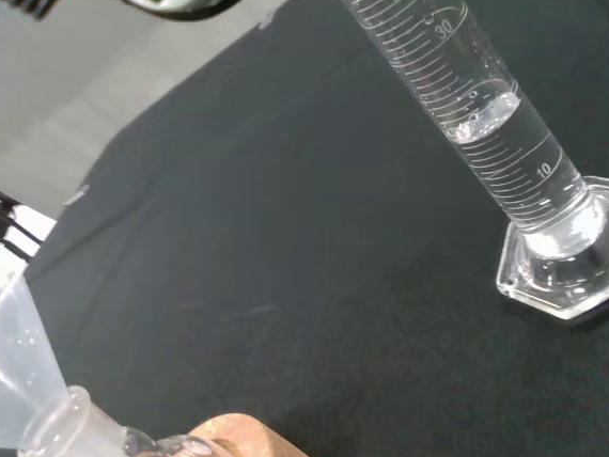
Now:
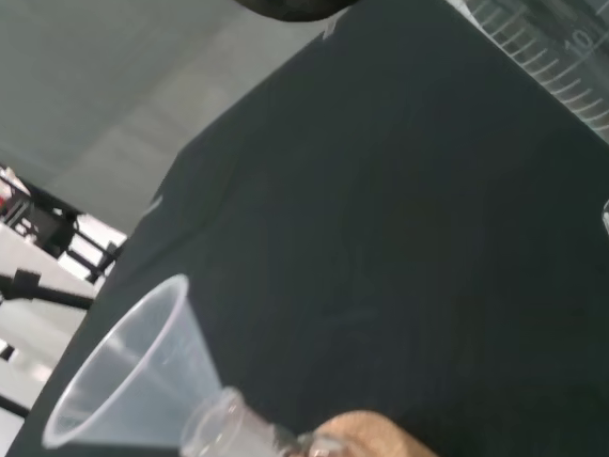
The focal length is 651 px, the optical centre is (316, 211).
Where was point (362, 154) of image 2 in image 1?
[282, 148]
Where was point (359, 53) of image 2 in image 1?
[291, 47]
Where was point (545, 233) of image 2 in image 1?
[440, 231]
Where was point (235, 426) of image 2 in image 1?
[76, 428]
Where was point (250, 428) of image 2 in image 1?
[97, 430]
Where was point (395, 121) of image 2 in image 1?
[316, 115]
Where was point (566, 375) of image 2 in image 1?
[443, 376]
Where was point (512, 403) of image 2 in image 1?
[389, 404]
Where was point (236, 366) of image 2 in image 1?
[134, 364]
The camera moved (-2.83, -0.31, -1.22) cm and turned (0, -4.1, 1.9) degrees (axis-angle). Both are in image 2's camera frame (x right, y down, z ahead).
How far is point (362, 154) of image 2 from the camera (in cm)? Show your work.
Same point in image 1: (282, 148)
Lens distortion: small
With the camera's turn undone = (282, 148) rotated by (0, 4.1, -1.9) degrees = (327, 148)
Disparity in x = 327 − 362 = -35 px
Pixels from centre = 327 − 316 = 11 px
Depth = (focal length × move right − pixels from centre × move ahead) / disparity = (651 × (-2.83) − 11 × (-1.22)) / (-35) = (-1842.33 − (-13.42)) / (-35) = -1828.91 / (-35) = 52.3 cm
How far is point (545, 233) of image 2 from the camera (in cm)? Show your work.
Same point in image 1: (440, 231)
Lens distortion: small
With the camera's turn undone = (440, 231) rotated by (0, 4.1, -1.9) degrees = (490, 226)
Disparity in x = 490 − 545 = -55 px
Pixels from centre = 490 − 316 = 174 px
Depth = (focal length × move right − pixels from centre × move ahead) / disparity = (651 × (-2.83) − 174 × (-1.22)) / (-55) = (-1842.33 − (-212.28)) / (-55) = -1630.05 / (-55) = 29.6 cm
